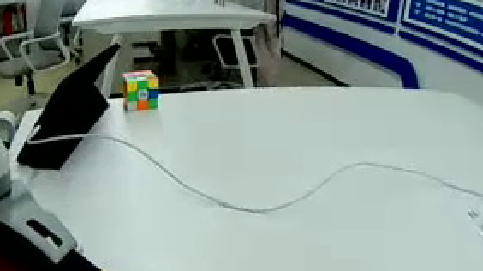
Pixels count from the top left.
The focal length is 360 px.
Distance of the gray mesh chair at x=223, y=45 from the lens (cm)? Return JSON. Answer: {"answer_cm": 226.1}
